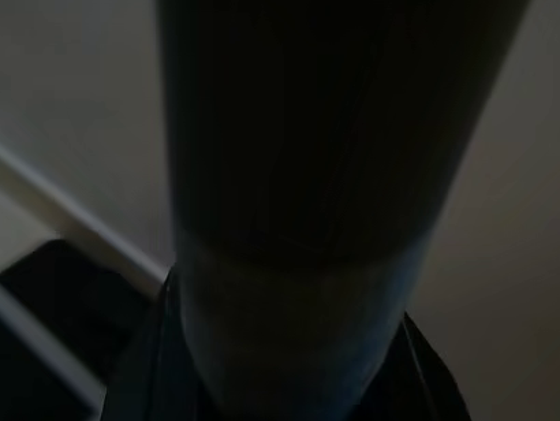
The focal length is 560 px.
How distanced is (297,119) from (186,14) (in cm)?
1.2

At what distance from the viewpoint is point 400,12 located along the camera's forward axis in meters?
0.039

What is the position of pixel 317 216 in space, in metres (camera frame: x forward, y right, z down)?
(0.051, 0.003, 0.001)

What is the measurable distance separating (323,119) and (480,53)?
0.013 m

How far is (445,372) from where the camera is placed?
0.247 feet

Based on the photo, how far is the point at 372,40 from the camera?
4.1 cm

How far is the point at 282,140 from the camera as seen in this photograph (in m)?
0.047

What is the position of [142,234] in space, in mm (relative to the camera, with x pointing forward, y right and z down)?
(824, -209, 36)

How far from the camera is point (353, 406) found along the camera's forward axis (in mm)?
71

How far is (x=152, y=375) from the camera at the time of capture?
68 mm

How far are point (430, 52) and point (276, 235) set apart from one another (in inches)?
0.87

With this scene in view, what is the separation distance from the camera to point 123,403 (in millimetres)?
67

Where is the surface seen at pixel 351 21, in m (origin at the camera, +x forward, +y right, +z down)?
(0.040, 0.005, -0.014)

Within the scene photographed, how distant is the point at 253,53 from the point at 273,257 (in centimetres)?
2.1

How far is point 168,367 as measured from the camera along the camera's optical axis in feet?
0.224

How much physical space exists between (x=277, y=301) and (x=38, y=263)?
90.5 cm

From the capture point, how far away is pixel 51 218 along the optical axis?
2.979 feet
